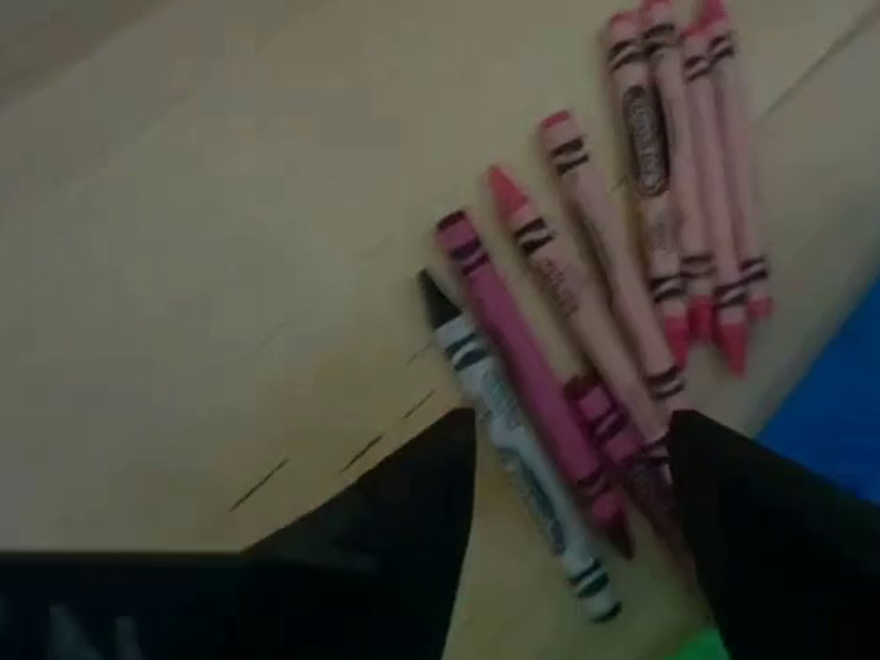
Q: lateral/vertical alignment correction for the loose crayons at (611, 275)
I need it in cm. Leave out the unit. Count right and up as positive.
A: (+1.2, +1.9)
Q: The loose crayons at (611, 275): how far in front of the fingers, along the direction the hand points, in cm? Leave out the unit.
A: 4.7
